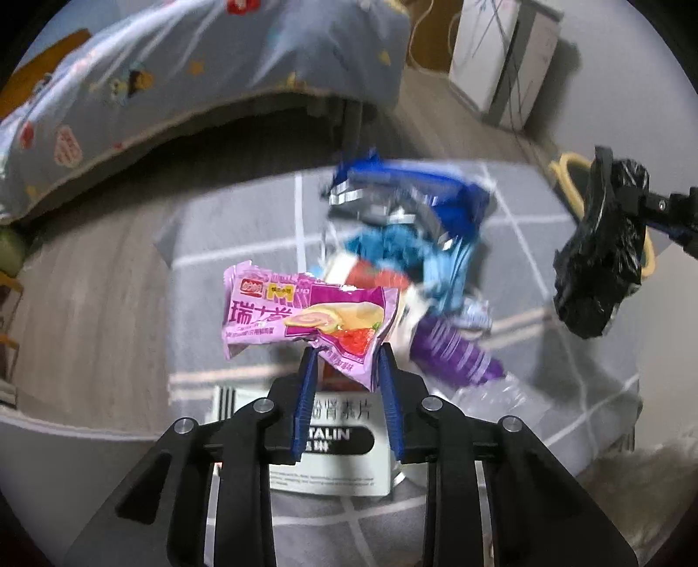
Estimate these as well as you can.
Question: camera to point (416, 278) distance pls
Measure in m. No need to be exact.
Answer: 0.23 meters

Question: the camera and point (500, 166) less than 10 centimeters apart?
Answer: No

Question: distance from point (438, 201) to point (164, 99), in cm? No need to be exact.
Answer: 66 centimeters

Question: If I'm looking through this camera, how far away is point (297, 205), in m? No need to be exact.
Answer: 0.27 meters

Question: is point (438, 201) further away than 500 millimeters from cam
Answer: No

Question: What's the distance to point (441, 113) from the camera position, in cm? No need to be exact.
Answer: 82 centimeters

